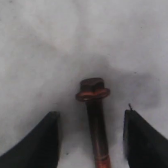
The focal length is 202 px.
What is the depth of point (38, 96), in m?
0.118
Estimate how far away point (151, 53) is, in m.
0.134
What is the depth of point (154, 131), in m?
0.090
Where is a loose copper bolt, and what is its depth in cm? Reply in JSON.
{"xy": [94, 114], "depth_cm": 12.0}
